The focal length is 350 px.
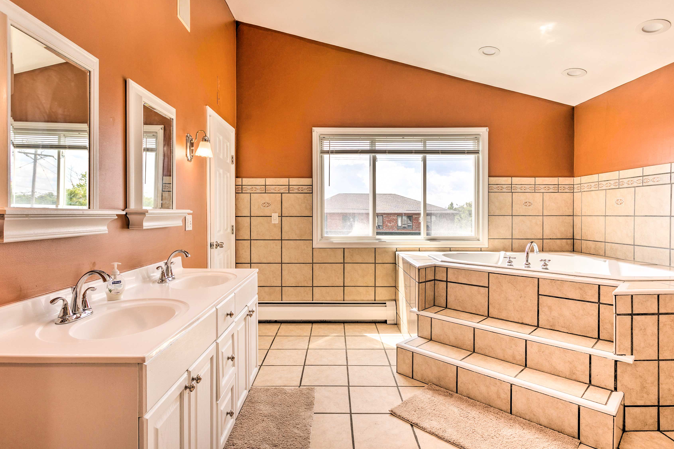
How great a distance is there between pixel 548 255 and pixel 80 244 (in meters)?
3.57

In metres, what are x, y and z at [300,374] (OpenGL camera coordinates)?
(-0.26, -1.04, -2.42)

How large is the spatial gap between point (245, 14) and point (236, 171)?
1.46 meters

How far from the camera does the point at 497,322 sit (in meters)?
2.35

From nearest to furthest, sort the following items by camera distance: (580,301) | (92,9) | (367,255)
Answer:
1. (92,9)
2. (580,301)
3. (367,255)

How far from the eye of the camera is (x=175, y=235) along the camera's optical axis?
7.33 ft

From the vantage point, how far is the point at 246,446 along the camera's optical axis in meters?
1.66

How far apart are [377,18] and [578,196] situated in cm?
258

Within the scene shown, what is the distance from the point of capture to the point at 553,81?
318 cm

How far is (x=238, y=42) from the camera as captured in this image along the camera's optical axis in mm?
3571

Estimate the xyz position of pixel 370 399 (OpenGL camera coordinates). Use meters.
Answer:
(0.20, -1.05, -2.11)

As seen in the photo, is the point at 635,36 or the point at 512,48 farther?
the point at 512,48

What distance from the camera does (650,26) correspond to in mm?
2218

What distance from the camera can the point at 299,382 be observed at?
2.31 meters

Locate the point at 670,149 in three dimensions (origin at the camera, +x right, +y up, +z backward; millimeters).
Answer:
(2389, 533, -2564)

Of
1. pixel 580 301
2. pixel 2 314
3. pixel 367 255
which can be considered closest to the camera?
pixel 2 314

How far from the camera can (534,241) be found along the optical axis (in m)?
3.56

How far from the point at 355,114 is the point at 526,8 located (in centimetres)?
166

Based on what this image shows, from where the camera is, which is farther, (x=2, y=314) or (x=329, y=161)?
(x=329, y=161)

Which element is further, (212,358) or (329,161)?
(329,161)

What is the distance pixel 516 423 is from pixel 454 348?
58 centimetres

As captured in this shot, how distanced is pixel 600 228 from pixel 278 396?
3146 mm

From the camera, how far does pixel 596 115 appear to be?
3292 mm
